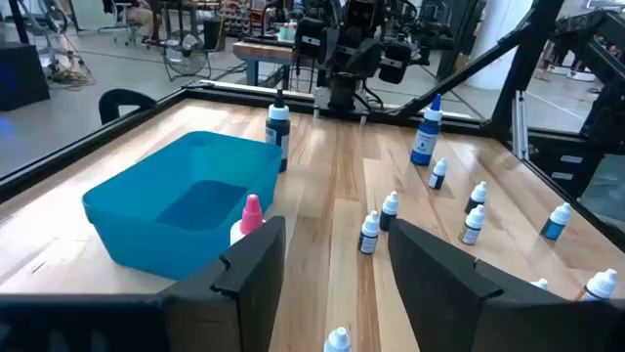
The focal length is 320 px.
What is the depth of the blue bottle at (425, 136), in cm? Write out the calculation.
Real span: about 12.2 cm
Edges: (417, 164), (439, 94)
Span in the image = sqrt((439 - 417)^2 + (164 - 94)^2) = 73 px
Distance from the camera = focal length * real span / span in the image = 320 * 12.2 / 73 = 53.5 cm
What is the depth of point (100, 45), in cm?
484.9
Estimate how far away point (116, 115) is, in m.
0.59
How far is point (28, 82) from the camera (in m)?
2.82
